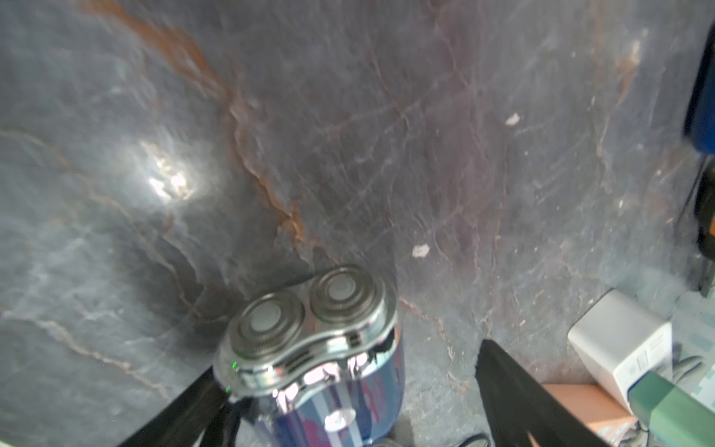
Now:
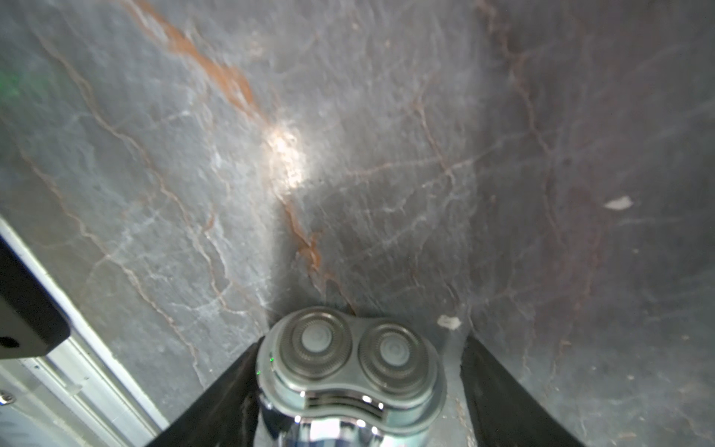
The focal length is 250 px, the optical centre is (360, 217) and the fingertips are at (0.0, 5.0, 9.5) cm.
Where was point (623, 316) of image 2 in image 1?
[526, 204]
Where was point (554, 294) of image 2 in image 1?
[486, 200]
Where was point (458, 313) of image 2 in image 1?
[427, 239]
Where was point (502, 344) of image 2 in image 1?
[460, 255]
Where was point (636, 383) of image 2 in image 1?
[539, 251]
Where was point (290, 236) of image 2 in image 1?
[269, 212]
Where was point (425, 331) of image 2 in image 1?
[404, 265]
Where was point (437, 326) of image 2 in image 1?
[412, 257]
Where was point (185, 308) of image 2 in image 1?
[146, 341]
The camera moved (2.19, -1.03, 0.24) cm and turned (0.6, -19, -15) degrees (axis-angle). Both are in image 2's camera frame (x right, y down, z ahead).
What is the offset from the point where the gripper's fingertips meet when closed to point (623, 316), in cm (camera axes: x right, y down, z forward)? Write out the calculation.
In image 1: (526, 204)
Lens distortion: small
With the camera's turn undone = (526, 204) rotated by (-0.6, 19, 15) degrees = (682, 275)
Parallax in x = 682 - 623 = 59 px
Pixels from centre = 682 - 360 = 322 px
Depth = (focal length * move right - pixels from centre * move ahead) / parallax = (250 * 2.19 - 322 * 0.24) / 59 = (547.5 - 77.28) / 59 = 470.22 / 59 = 8.0 cm
Right of the camera: about 8.4 cm
Down from the camera: about 3.0 cm
Offset = (right, down, depth) - fingertips = (8.4, 3.0, 8.0) - (0.0, 5.0, 9.5) = (8.4, -2.0, -1.5) cm
Between the fingers? no
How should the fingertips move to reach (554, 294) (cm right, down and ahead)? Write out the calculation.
In image 1: (486, 200)
Lens distortion: small
With the camera's turn undone = (486, 200) rotated by (-0.6, 19, 15) degrees = (615, 254)
Parallax in x = 615 - 554 = 61 px
Pixels from centre = 615 - 360 = 255 px
Depth = (focal length * move right - pixels from centre * move ahead) / parallax = (250 * 2.19 - 255 * 0.24) / 61 = (547.5 - 61.2) / 61 = 486.3 / 61 = 8.0 cm
Right of the camera: about 6.2 cm
Down from the camera: about 2.3 cm
Offset = (right, down, depth) - fingertips = (6.2, 2.3, 8.0) - (0.0, 5.0, 9.5) = (6.2, -2.7, -1.5) cm
Between the fingers? no
